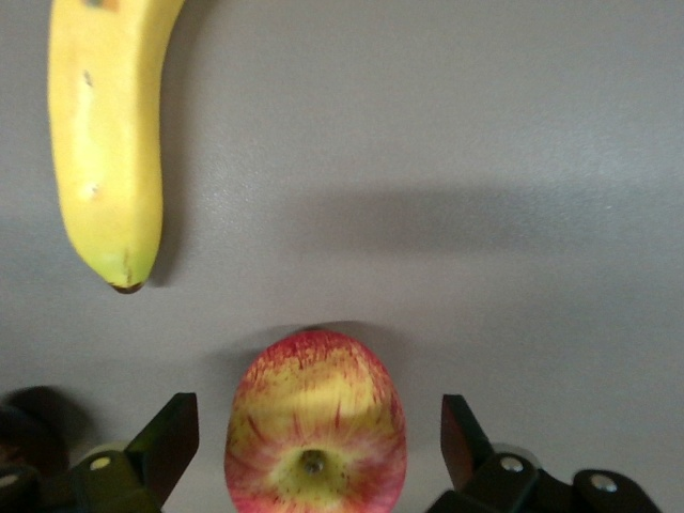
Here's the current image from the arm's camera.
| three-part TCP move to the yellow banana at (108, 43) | left: 7.3 cm, up: 14.0 cm and back: 0.8 cm |
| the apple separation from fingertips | 3.1 cm |
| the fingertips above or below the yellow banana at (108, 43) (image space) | below |
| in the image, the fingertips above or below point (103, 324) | below |
